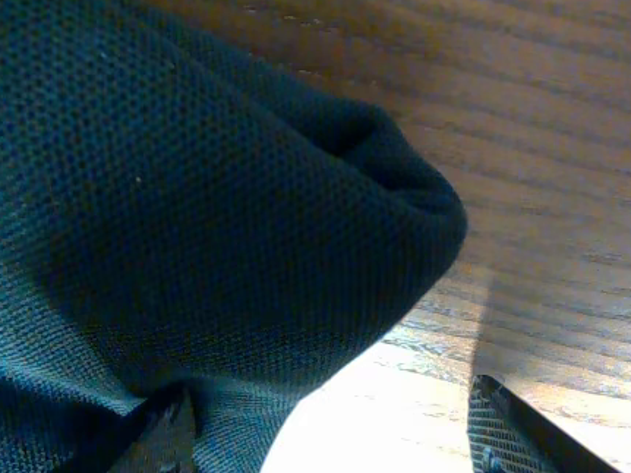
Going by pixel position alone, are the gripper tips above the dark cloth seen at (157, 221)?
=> no
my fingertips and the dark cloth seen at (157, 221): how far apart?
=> 0.051 m
